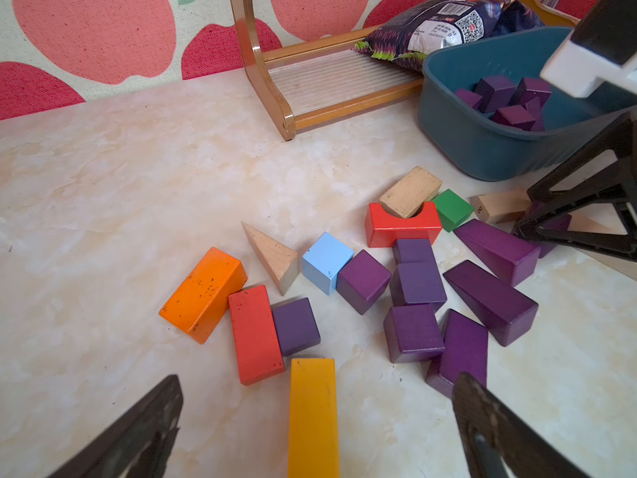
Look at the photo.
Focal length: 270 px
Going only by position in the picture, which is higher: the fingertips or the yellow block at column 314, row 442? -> The fingertips.
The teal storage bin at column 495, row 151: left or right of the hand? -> Right.
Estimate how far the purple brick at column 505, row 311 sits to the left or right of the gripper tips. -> Right 138mm.
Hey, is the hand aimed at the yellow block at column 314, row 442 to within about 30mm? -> No.
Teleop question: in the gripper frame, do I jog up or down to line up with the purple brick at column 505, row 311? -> Down.
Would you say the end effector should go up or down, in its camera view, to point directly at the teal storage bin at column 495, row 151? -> Up.
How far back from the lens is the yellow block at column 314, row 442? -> Approx. 154mm.
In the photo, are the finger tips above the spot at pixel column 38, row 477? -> Yes.
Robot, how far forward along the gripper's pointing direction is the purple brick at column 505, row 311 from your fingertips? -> Approx. 86mm.
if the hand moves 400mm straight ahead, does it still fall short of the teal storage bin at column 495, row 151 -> No.
